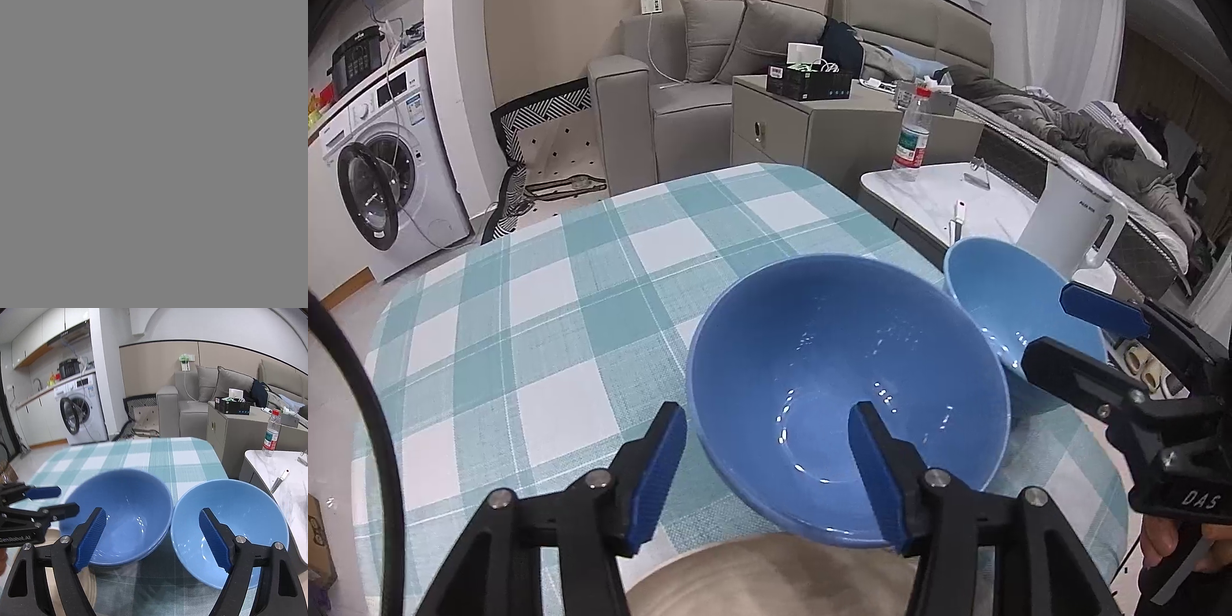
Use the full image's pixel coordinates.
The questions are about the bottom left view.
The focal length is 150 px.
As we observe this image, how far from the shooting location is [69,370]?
129.0 cm

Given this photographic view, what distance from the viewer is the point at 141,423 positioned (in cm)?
207.0

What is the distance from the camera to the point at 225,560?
0.201ft

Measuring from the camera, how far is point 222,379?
1146mm

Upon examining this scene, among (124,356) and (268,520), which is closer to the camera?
(268,520)

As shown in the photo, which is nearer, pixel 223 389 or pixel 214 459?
pixel 214 459

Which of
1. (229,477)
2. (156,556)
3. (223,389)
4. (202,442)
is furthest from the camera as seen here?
(223,389)

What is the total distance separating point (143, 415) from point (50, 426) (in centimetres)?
142.7

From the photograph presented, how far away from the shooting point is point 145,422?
2.074 meters

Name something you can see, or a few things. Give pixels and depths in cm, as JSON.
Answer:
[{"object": "light blue bowl", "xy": [251, 518], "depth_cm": 18.5}]

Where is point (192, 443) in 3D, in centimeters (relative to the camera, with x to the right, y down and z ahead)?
(13.7, -6.6, 50.8)

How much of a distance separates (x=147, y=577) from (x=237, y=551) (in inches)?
6.93

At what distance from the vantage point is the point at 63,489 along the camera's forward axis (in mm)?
364

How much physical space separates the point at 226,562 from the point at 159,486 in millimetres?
162

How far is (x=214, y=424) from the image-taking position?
0.850 m

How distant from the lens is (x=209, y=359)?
1465mm

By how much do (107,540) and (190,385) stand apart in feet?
5.980

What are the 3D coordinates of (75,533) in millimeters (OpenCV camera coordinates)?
(-50, 44, 74)
